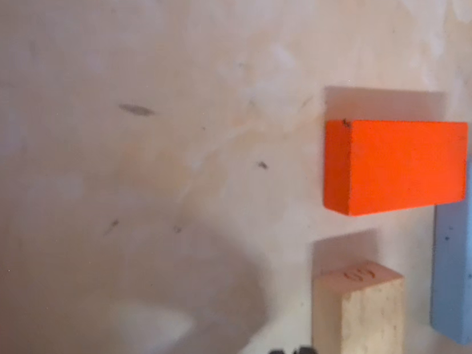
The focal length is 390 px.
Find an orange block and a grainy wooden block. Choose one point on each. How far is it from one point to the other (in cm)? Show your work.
Orange block: at (395, 164), depth ≈ 11.0 cm
Grainy wooden block: at (360, 293), depth ≈ 10.6 cm
Difference in the image plane ≈ 3.5 cm
Depth difference = 11.0 - 10.6 = 0.4 cm
Total distance = sqrt(difference in the image plane^2 + depth difference^2) = sqrt(3.5^2 + 0.4^2) = 3.5 cm
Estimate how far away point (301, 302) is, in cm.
11.2
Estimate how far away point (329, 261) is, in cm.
11.7
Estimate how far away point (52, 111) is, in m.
0.08
